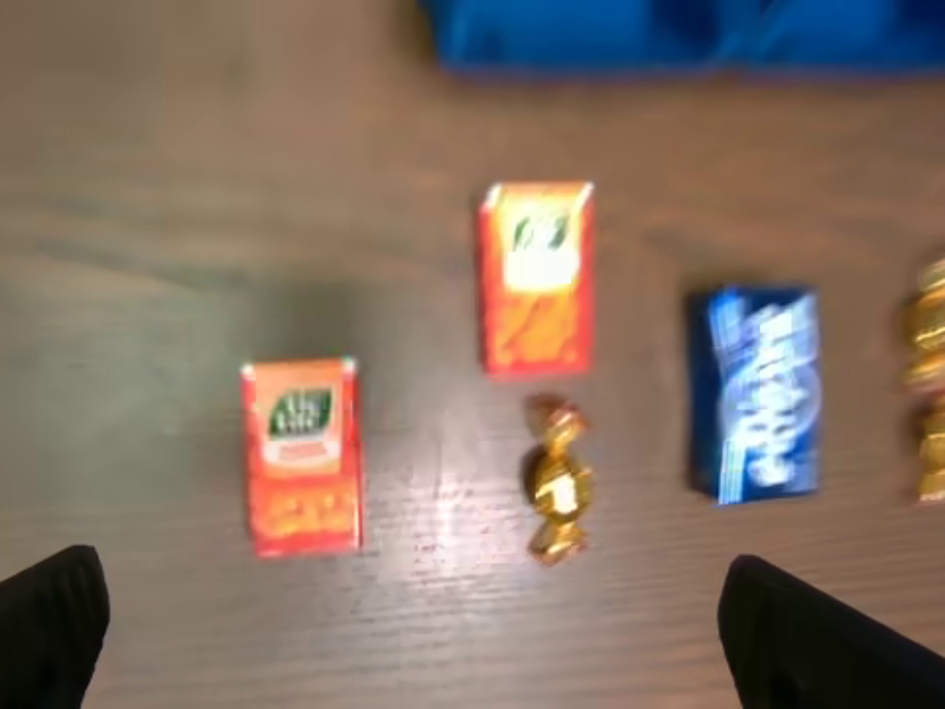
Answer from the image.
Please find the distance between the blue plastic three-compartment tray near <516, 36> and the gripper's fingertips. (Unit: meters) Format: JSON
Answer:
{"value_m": 0.187}
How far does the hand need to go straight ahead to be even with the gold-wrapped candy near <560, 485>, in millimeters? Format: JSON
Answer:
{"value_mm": 120}
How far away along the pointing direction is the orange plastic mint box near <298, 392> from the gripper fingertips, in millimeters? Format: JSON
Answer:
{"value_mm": 113}
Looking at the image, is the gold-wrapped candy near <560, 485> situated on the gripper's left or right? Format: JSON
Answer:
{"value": "right"}
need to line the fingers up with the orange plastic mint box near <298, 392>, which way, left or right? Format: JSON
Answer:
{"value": "left"}
